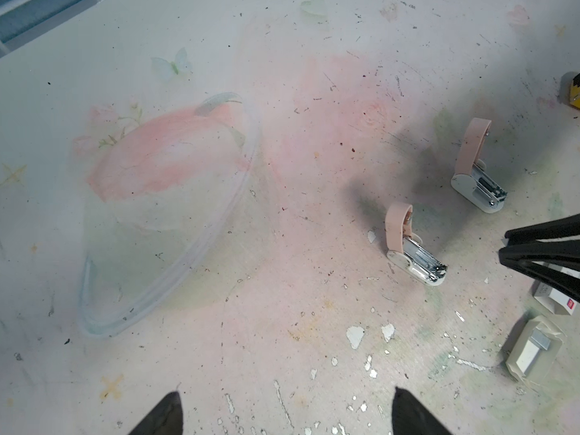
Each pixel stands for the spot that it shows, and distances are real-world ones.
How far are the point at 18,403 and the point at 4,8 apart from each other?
0.387 metres

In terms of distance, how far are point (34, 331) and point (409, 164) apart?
41.6 centimetres

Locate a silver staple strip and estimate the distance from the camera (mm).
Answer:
[541, 340], 282 mm

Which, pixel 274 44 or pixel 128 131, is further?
pixel 274 44

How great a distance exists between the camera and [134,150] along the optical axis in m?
0.293

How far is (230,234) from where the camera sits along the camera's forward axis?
27.9 cm

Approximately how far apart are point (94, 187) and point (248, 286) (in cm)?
18.4

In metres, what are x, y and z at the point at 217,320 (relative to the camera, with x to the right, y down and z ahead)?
(-0.071, 0.095, 0.253)

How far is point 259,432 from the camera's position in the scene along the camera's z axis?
23.0 cm

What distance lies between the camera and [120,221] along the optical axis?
10.62 inches

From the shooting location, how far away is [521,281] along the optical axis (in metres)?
0.304

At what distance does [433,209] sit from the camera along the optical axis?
31.6cm

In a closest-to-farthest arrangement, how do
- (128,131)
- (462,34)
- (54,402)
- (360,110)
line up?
(54,402) < (128,131) < (360,110) < (462,34)

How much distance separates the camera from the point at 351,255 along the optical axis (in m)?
0.288

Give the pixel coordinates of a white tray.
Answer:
(523, 365)

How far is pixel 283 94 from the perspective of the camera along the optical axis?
335 mm

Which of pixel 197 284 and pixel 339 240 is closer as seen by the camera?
pixel 197 284

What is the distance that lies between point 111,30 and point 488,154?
47.1cm

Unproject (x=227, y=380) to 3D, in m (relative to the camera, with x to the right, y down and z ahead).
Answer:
(-0.059, 0.144, 0.239)

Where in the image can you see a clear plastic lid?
[169, 217]
